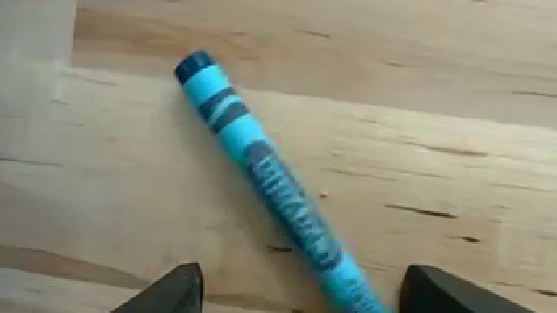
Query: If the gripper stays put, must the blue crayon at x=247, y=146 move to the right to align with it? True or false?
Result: true
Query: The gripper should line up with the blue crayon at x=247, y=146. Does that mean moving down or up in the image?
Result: up
